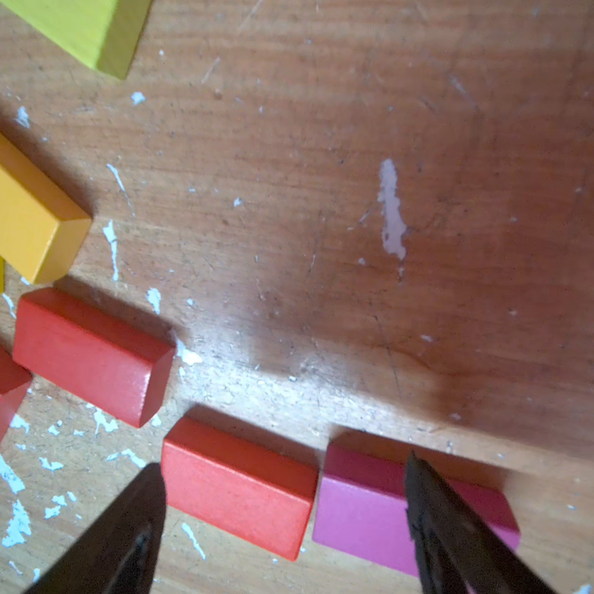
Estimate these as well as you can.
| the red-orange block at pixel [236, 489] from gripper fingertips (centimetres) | 4 |
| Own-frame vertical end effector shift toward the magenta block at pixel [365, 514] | down |
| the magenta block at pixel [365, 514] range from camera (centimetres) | 11 |
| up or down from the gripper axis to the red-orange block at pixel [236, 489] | down |
